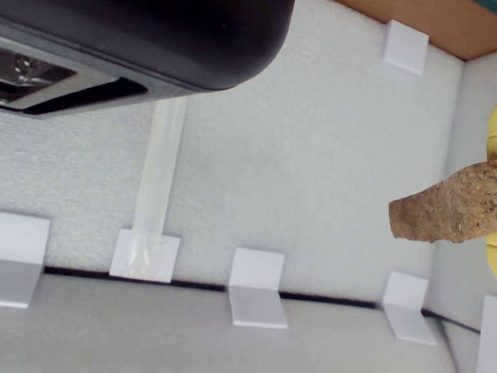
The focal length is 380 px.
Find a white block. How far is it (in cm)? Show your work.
Pixel: (406, 44)
Edges: (384, 43), (426, 51)
Apparent size = √((426 - 384)² + (51 - 43)²) = 43 px
Physical size ≈ 7.1 cm
Distance = focal length × physical size / apparent size = 380 × 7.1 / 43 = 62.7 cm
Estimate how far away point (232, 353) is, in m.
0.47
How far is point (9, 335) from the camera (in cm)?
39.7
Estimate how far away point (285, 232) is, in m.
0.56
